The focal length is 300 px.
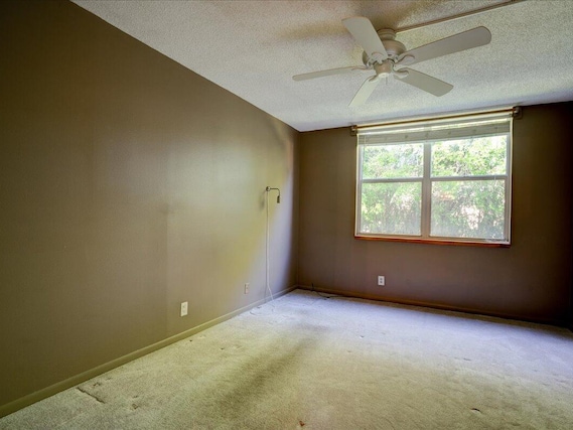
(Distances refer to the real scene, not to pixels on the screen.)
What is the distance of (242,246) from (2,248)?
2.08 metres

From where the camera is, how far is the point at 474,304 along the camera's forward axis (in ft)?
11.7

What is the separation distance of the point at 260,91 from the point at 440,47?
73.6 inches

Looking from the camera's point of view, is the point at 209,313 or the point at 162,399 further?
the point at 209,313

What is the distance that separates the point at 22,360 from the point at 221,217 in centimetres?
182

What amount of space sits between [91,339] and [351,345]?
6.58 feet

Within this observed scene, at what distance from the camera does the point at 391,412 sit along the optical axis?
1.75 m

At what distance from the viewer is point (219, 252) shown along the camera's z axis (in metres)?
3.18

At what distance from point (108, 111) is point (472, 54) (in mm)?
2765

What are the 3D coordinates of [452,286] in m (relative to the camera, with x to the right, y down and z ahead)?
(2.07, 0.89, 3.70)

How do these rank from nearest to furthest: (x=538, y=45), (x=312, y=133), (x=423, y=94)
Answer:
(x=538, y=45), (x=423, y=94), (x=312, y=133)

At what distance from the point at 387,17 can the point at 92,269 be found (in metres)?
2.56

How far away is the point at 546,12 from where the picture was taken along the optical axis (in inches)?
70.6

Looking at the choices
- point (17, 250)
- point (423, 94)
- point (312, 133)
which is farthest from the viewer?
point (312, 133)

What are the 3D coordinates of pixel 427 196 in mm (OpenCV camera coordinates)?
(1832, -235, 3858)

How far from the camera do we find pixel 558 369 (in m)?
2.26

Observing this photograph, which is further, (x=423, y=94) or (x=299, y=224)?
(x=299, y=224)

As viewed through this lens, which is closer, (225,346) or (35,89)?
(35,89)

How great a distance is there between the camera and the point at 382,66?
6.79ft

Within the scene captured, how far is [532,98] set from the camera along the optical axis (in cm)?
312

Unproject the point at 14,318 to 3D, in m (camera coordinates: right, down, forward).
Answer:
(-1.52, 0.58, 1.76)

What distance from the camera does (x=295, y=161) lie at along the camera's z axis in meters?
4.61

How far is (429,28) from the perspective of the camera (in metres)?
2.00
